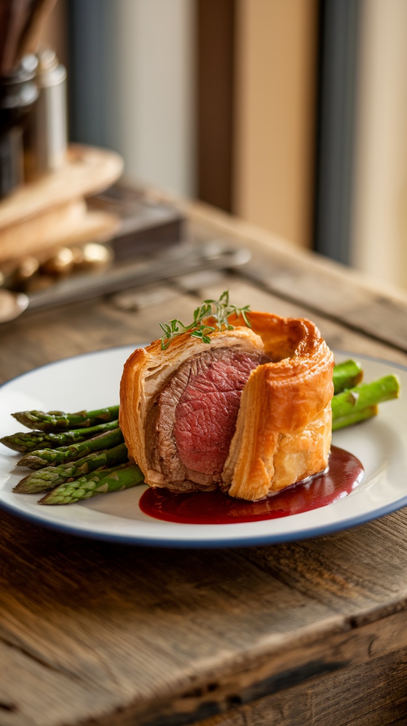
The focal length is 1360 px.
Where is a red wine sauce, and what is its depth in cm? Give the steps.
Position in the image: (261, 509)
Edges: (144, 512), (361, 479)
Size in pixels = √((361 - 144)² + (512 - 479)²) = 219 px
True size ≈ 11.0 cm
Depth = focal length · true size / size in pixels = 1360 · 11.0 / 219 = 68.3 cm
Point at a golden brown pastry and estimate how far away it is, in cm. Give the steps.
Position in the image: (231, 408)
Edges: (123, 431), (332, 386)
Size in pixels = √((332 - 123)² + (431 - 386)²) = 214 px
True size ≈ 10.8 cm
Depth = focal length · true size / size in pixels = 1360 · 10.8 / 214 = 68.6 cm
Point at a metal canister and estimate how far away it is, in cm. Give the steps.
Position in the image: (47, 119)
Edges: (40, 176), (53, 51)
Size in pixels = √((53 - 40)² + (176 - 51)²) = 126 px
True size ≈ 10.4 cm
Depth = focal length · true size / size in pixels = 1360 · 10.4 / 126 = 112.3 cm
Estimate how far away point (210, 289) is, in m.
1.067
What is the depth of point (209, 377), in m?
0.696
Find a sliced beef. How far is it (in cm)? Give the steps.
Position in the image: (199, 416)
Edges: (170, 487), (229, 348)
Size in pixels = √((229 - 170)² + (487 - 348)²) = 151 px
True size ≈ 7.7 cm
Depth = focal length · true size / size in pixels = 1360 · 7.7 / 151 = 69.4 cm
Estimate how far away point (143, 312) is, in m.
1.021
